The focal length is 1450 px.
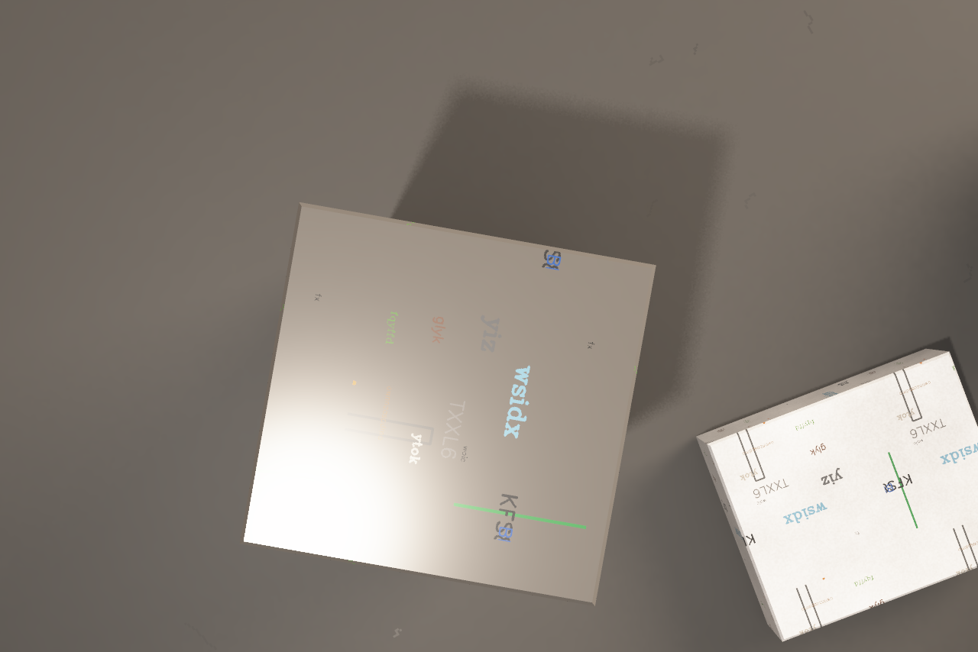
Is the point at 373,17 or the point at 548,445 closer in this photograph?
the point at 548,445

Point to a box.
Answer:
(852, 492)

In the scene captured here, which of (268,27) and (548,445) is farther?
(268,27)

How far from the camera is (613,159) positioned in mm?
500

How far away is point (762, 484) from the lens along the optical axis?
0.475 metres

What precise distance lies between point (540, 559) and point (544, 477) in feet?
0.054

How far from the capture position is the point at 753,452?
47.5 cm

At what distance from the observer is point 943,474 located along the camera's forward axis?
1.558 feet

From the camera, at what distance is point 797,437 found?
0.475 metres

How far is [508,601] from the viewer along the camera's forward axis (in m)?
0.503

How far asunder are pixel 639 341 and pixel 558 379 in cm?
1.8

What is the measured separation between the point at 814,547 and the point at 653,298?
0.326 ft

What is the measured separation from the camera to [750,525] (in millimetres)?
475

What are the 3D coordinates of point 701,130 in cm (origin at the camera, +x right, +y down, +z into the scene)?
(7.3, -6.7, 49.9)

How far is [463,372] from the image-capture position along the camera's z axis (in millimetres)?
290

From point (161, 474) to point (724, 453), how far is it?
192 millimetres

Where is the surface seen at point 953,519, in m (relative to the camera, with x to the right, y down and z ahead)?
(0.152, 0.063, 0.475)
